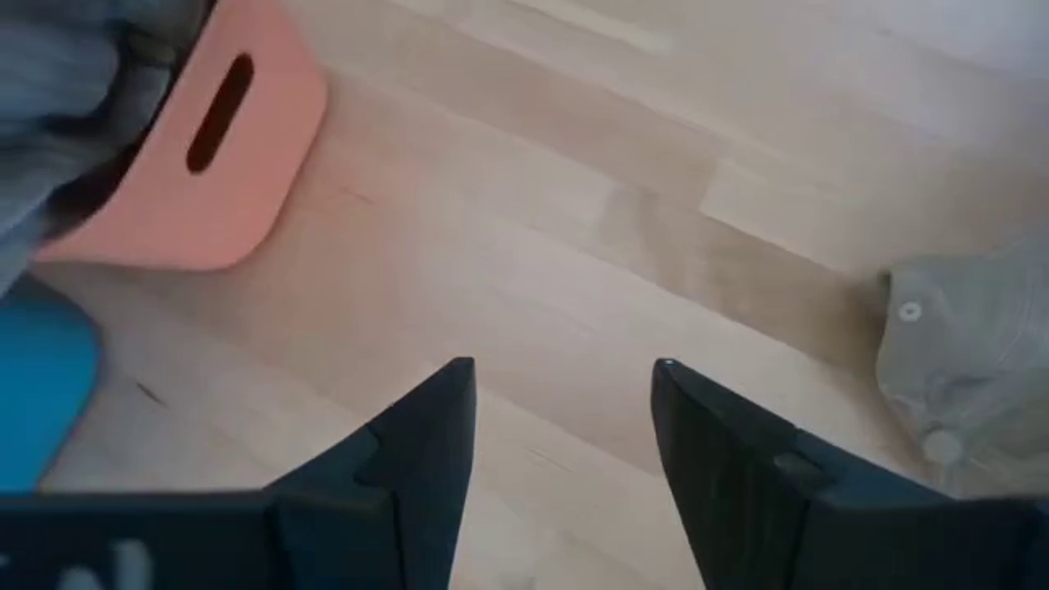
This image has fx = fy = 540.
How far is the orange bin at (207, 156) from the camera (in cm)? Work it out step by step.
True size ≈ 14.3 cm
Opposite edges: (138, 264), (301, 36)
Apparent size = √((301 - 138)² + (264 - 36)²) = 280 px
Distance = focal length · true size / apparent size = 540 · 14.3 / 280 = 27.6 cm
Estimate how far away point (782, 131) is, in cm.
30.3
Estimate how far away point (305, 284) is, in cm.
32.6
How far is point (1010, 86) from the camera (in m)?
0.291
